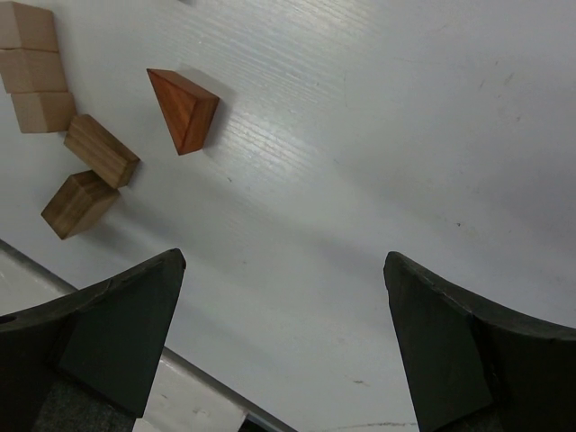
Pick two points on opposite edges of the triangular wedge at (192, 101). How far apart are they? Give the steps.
True size ≈ 3.6 cm
Endpoints: (163, 113), (213, 94)
Size in pixels = √((213 - 163)² + (113 - 94)²) = 53 px
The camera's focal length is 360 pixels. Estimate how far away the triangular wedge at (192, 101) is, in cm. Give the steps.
Distance = focal length × true size / size in pixels = 360 × 3.6 / 53 = 24.5 cm
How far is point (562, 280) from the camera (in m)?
0.218
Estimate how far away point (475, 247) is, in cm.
22.9
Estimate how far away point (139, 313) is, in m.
0.110
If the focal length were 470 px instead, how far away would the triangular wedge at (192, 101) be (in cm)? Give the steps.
Distance = focal length × true size / size in pixels = 470 × 3.6 / 53 = 31.9 cm
